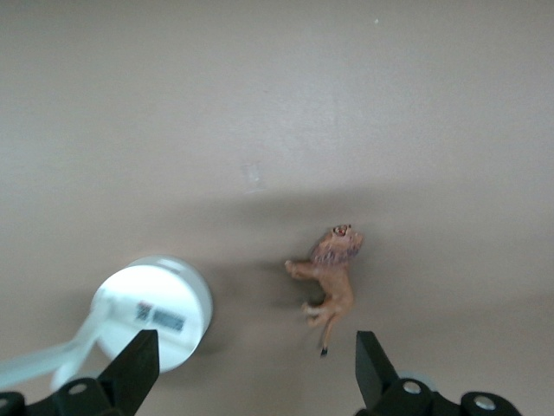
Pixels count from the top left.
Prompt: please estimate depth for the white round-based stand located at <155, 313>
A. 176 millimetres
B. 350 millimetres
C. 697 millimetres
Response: B

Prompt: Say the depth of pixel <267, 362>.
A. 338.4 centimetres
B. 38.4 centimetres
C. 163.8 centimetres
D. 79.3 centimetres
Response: B

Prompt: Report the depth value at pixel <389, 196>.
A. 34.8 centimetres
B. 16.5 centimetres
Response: A

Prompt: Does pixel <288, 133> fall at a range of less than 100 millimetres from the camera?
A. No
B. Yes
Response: A

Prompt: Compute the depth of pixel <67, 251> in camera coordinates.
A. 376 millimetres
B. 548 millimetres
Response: A

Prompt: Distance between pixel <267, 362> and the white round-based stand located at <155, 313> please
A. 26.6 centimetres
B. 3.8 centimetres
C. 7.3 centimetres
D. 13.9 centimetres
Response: D

